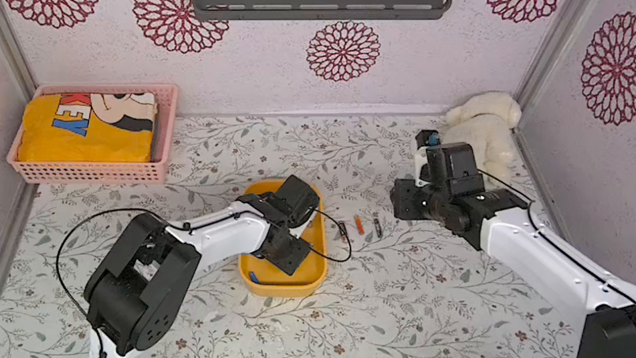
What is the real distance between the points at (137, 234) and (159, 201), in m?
0.53
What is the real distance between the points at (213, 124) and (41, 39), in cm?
43.1
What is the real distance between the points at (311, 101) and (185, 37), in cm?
35.7
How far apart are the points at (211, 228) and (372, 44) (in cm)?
70.5
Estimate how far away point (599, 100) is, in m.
1.00
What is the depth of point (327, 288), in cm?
94.7
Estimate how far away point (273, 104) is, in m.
1.26
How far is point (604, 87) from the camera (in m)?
0.98
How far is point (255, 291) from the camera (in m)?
0.94
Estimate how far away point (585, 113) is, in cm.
103.4
